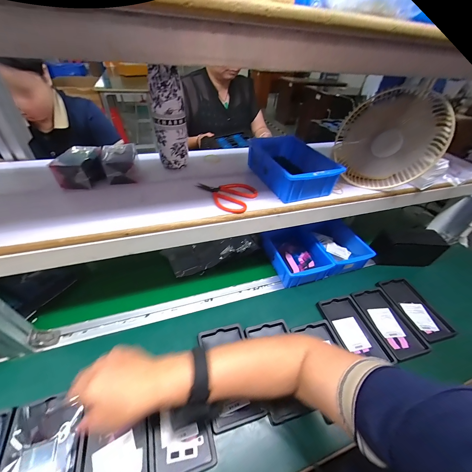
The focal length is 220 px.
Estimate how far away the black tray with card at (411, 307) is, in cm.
55.5
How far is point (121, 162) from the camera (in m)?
0.44
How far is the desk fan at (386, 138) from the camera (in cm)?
50.5
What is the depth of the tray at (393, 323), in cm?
52.0
